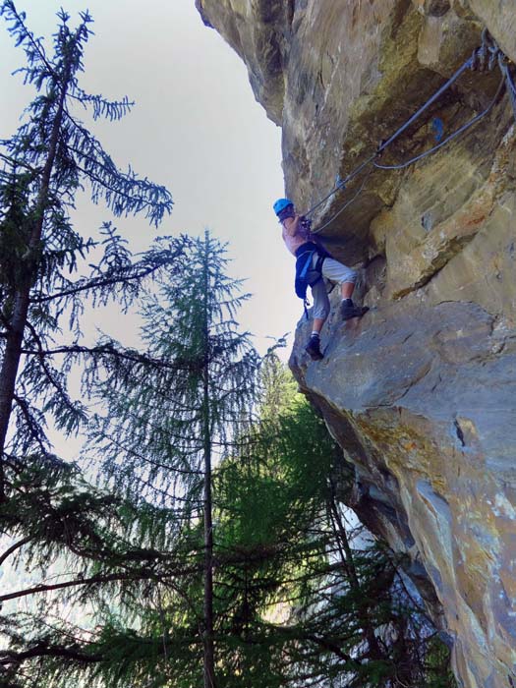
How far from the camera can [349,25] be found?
192 inches

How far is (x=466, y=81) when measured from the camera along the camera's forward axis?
395 centimetres

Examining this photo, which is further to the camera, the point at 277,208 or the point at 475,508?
the point at 277,208

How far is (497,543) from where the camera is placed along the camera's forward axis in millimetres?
2715

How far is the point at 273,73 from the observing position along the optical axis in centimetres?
873

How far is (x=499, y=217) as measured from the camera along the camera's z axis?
384 cm

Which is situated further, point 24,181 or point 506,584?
point 24,181

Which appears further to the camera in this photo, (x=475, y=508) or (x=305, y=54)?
(x=305, y=54)

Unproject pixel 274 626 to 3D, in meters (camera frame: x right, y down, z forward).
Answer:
(0.22, 3.66, 5.44)

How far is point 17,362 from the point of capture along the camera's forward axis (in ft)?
16.8

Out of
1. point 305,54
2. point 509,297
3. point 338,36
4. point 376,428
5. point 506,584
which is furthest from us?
point 305,54

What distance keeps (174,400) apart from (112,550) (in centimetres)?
252

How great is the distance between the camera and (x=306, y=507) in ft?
24.0

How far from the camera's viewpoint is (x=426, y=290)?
4.75 meters

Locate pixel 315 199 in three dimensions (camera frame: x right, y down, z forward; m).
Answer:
(0.87, -2.18, 6.31)

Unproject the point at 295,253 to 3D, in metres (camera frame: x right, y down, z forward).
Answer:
(0.55, -1.33, 6.14)

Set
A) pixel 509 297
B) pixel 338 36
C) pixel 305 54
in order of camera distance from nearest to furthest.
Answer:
pixel 509 297, pixel 338 36, pixel 305 54

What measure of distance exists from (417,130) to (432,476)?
3.77m

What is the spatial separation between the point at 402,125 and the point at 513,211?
179 cm

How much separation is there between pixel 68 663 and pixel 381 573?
4.51 m

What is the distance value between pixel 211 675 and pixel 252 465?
2753 millimetres

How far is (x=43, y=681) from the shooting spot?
462 cm

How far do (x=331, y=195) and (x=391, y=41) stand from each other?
1.80 m
